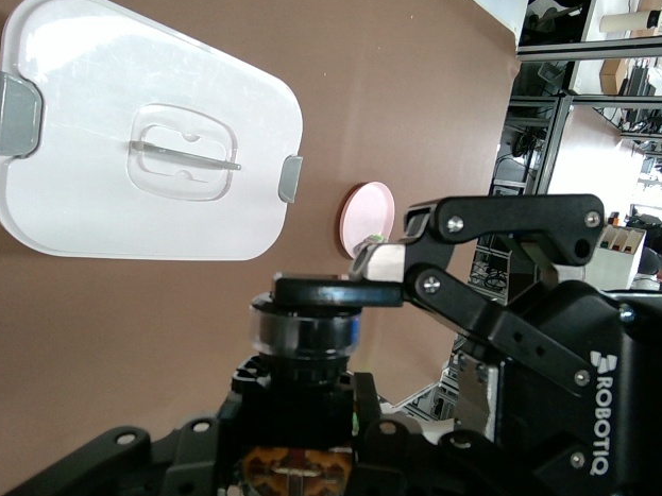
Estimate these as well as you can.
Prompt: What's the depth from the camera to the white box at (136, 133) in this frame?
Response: 40.9 cm

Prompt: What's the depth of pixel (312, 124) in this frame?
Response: 77.4 cm

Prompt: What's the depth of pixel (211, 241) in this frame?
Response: 50.8 cm

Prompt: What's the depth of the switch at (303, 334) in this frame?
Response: 12.3 cm

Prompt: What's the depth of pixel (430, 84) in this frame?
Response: 101.7 cm

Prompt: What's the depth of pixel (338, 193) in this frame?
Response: 87.7 cm

